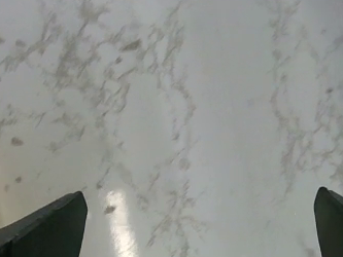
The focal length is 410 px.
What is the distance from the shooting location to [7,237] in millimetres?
101

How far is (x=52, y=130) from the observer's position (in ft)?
1.25

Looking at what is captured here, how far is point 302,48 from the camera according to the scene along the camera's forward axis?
0.53m

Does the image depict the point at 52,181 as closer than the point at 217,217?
Yes

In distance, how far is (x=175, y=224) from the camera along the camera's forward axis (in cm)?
41.7

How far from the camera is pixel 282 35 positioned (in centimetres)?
51.9

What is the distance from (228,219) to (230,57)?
0.19 meters

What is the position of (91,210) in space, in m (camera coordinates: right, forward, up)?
(-0.075, 0.384, -0.077)

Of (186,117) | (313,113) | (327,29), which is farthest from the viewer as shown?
(327,29)

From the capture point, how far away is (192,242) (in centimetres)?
42.2

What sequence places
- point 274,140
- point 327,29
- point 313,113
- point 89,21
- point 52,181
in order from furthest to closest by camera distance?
point 327,29
point 313,113
point 274,140
point 89,21
point 52,181

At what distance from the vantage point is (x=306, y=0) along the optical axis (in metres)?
0.55

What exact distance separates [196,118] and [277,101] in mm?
120

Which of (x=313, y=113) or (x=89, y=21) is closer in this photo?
(x=89, y=21)

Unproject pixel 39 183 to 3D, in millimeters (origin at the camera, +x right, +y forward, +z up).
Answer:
(-117, 368, -50)

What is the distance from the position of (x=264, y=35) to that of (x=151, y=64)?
6.36 inches

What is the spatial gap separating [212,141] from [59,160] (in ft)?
0.55

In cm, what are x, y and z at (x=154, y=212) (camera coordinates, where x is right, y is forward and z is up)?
(-1.7, 40.9, -8.5)

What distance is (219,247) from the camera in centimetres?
43.5

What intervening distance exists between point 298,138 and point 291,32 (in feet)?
0.46

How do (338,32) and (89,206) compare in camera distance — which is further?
(338,32)

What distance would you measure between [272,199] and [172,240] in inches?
5.41

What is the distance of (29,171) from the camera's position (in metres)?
0.37
